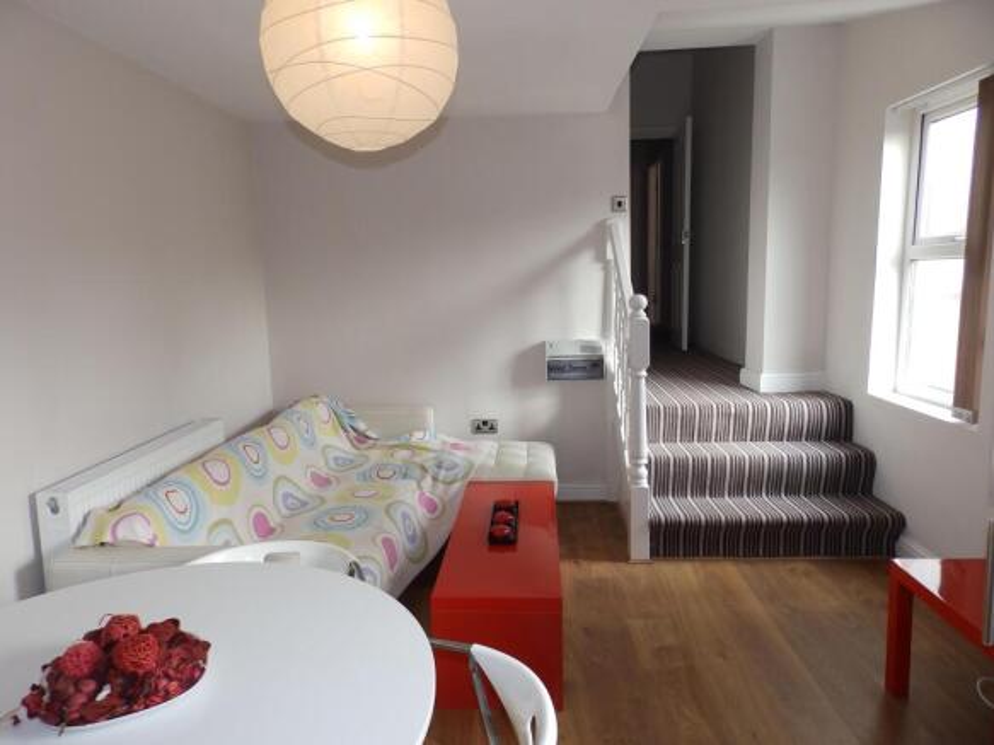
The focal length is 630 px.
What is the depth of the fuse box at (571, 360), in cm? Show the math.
Edge pixels: (545, 360), (604, 360)
Actual span ≈ 32.8 cm
Span in pixels = 604 − 545 = 59 px
Distance = focal length × actual span / span in pixels = 630 × 32.8 / 59 = 350.2 cm
